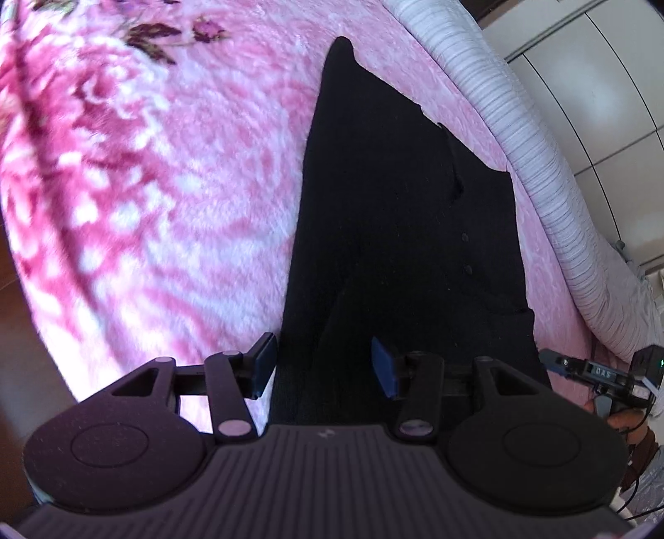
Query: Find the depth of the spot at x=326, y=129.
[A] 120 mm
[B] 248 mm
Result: B
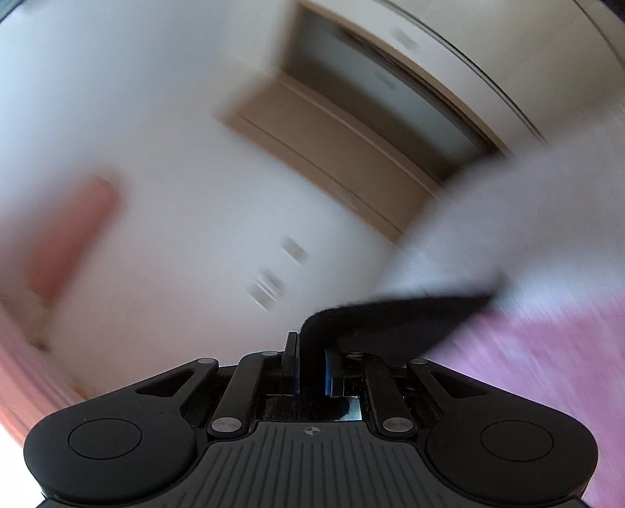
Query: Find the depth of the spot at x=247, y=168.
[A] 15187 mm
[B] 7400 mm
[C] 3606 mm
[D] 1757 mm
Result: D
